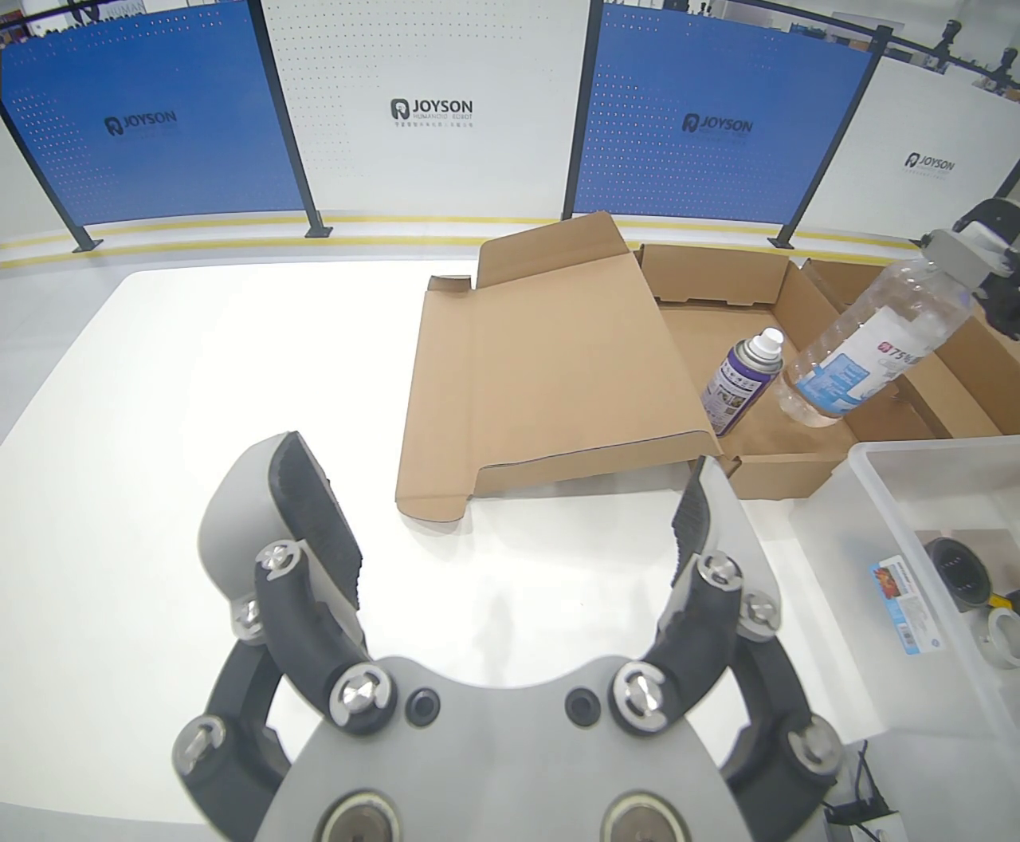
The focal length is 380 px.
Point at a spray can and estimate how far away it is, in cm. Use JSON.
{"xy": [741, 383], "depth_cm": 32.8}
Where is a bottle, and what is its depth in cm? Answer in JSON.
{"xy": [857, 351], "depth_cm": 26.9}
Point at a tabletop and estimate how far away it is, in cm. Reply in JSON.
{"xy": [200, 360], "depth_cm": 42.2}
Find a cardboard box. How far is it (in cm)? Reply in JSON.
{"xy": [717, 271], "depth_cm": 48.2}
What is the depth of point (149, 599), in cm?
27.4
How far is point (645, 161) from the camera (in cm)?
197.8
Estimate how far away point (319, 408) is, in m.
0.388
